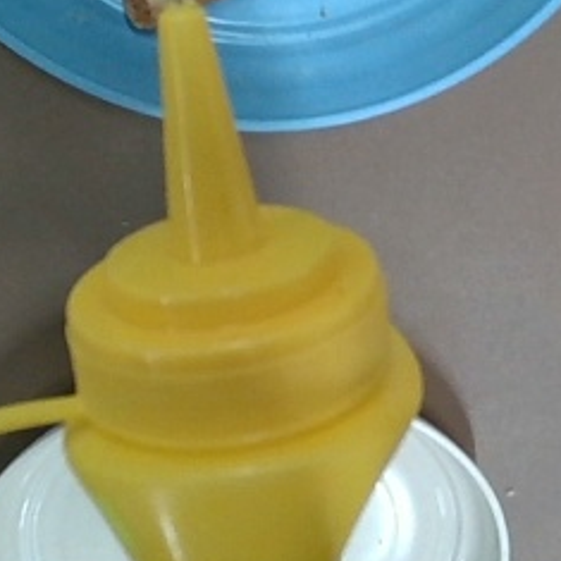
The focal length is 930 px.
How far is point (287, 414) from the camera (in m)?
0.114
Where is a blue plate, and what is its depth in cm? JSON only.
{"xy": [402, 10], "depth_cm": 25.0}
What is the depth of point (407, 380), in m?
0.126
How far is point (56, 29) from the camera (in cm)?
23.7
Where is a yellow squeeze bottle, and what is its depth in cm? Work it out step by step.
Position in the image: (247, 378)
Edges: (75, 365), (384, 466)
Size in the image = sqrt((384 - 75)**2 + (466 - 365)**2) = 325 px
Real size ~ 4.2 cm
Distance = focal length * real size / size in the image = 930 * 4.2 / 325 = 12.0 cm
